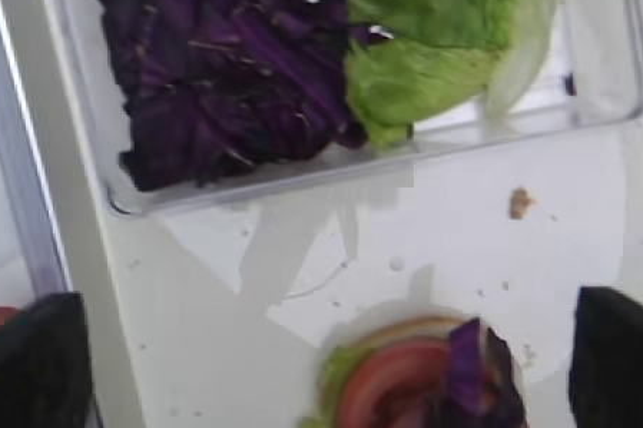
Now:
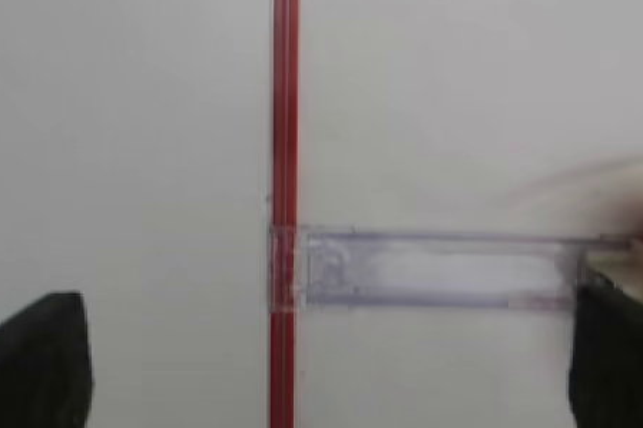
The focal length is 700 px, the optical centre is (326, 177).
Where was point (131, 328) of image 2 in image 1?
out of view
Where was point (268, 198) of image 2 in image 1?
out of view
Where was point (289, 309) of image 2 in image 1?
out of view
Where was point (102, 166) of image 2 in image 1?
out of view
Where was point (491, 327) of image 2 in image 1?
out of view
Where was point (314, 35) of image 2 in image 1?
out of view
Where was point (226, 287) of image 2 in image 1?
out of view
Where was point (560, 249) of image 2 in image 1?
out of view
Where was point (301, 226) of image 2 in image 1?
out of view
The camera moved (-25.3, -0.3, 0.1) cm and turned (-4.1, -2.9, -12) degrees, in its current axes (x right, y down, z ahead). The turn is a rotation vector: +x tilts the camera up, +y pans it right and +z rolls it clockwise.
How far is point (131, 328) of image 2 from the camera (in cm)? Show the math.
In image 1: out of view, so can't triangulate
Depth ≈ 31.7 cm
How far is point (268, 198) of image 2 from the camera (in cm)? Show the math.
In image 1: out of view, so can't triangulate
Depth ≈ 30.2 cm
